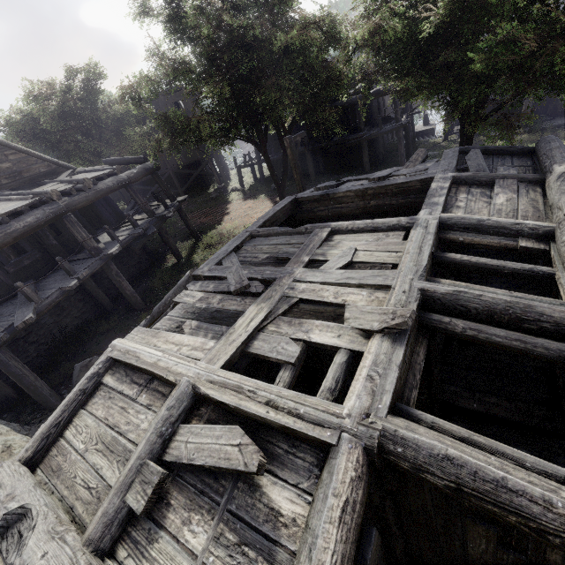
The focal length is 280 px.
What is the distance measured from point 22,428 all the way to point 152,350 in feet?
18.8

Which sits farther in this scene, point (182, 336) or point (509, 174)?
point (509, 174)

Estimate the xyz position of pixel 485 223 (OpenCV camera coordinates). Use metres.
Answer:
(3.66, -1.06, 5.11)

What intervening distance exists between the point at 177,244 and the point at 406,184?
49.0 ft

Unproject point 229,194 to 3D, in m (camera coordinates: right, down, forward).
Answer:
(-4.72, -7.90, 25.41)

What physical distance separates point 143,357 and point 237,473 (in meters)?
2.53

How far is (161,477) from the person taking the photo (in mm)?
3008

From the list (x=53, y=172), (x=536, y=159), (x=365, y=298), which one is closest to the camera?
(x=365, y=298)

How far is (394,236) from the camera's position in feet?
18.3

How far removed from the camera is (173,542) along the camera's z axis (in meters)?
2.69

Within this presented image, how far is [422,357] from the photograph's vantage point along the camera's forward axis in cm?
366

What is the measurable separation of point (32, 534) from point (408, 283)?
5209mm

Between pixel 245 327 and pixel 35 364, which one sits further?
pixel 35 364

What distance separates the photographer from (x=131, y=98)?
1301cm

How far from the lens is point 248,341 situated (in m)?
4.23

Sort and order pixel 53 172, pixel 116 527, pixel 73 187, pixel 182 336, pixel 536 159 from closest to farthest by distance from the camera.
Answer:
pixel 116 527 → pixel 182 336 → pixel 536 159 → pixel 73 187 → pixel 53 172

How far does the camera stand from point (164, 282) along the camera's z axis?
13.9 m

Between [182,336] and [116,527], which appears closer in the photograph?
[116,527]

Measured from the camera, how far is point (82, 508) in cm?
327

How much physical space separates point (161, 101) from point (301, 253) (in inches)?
1077

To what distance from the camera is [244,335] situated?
4.22 m

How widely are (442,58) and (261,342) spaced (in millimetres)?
10804

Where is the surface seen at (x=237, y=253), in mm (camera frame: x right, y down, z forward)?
(-1142, -735, 7238)
